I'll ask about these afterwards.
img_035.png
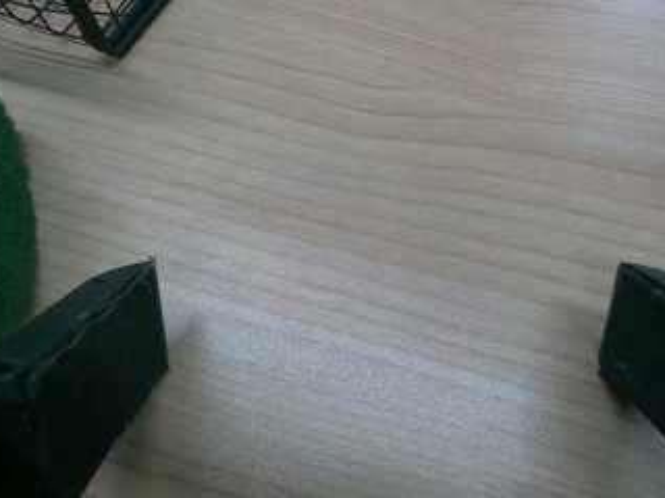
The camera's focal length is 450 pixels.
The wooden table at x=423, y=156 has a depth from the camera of 11.9 cm.
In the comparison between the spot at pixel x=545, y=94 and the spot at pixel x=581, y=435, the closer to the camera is the spot at pixel x=581, y=435.
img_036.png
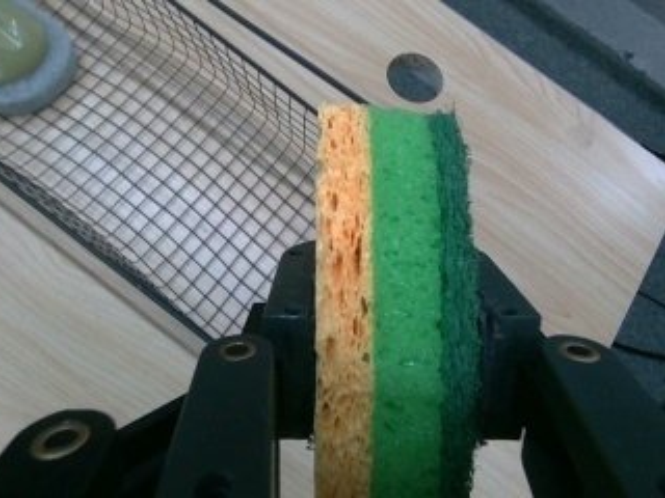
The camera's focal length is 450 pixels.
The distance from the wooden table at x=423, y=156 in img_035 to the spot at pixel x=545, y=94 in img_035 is 4.3 cm.
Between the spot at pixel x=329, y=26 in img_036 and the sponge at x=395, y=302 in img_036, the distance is 37.0 cm.
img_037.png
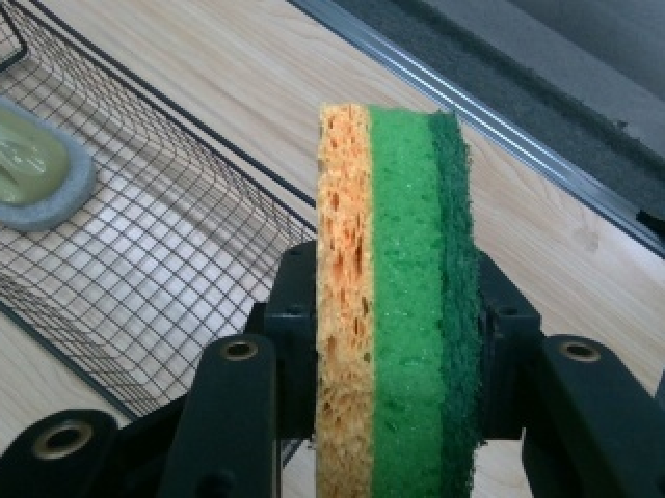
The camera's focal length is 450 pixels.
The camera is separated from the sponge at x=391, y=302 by 7.0 cm.
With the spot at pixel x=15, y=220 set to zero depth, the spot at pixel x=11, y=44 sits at 7.4 cm.
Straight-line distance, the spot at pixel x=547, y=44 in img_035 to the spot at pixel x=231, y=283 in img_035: 11.9 cm.
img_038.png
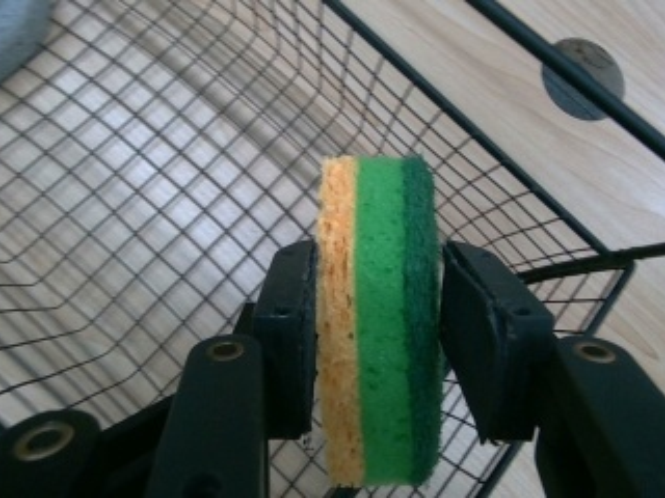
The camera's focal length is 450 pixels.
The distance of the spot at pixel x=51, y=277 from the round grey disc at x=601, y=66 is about 29.5 cm.
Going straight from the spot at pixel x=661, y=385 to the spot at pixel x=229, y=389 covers 23.1 cm.
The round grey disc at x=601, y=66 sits 24.9 cm from the camera.
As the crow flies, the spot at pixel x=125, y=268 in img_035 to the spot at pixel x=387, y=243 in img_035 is 5.7 cm.
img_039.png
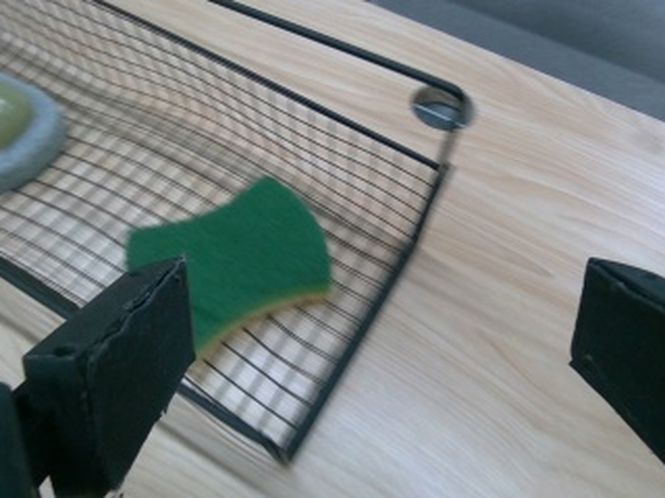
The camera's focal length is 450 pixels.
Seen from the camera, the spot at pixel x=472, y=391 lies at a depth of 23.2 cm.
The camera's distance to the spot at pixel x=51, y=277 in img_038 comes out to 18.3 cm.
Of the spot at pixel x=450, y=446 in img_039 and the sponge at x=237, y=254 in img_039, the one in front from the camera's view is the spot at pixel x=450, y=446 in img_039.
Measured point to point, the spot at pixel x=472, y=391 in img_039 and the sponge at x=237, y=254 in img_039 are 14.6 cm apart.
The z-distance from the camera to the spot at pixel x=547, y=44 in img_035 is 13.7 cm.
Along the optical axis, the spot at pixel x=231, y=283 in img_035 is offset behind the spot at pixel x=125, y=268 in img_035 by 2.5 cm.
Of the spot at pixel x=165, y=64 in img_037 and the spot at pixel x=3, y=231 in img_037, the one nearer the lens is the spot at pixel x=3, y=231 in img_037.
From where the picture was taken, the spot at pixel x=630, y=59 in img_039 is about 130.5 cm away.
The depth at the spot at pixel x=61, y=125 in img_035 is 12.8 cm.
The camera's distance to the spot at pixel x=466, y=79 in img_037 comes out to 121.1 cm.
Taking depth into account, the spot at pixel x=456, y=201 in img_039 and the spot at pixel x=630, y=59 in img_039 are 139.6 cm apart.
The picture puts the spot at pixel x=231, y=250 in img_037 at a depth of 34.5 cm.
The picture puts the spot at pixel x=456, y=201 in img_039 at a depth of 29.3 cm.
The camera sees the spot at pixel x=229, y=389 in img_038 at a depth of 6.2 cm.
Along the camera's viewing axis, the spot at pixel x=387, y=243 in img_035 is 10.7 cm out.
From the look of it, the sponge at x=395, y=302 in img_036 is 7.1 cm from the camera.
